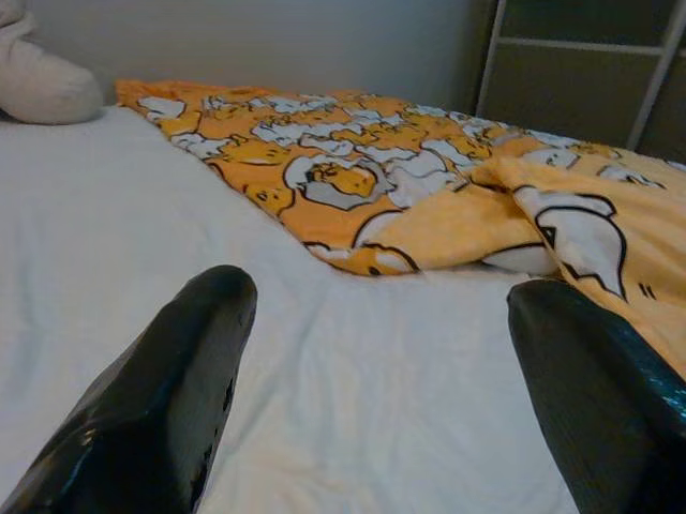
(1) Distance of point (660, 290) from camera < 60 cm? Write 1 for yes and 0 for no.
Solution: 1
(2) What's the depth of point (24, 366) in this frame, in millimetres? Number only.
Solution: 319
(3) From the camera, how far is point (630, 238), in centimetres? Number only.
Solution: 46
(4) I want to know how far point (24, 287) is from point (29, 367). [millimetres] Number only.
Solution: 120
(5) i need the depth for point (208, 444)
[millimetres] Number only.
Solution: 77
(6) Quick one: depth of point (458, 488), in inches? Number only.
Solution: 11
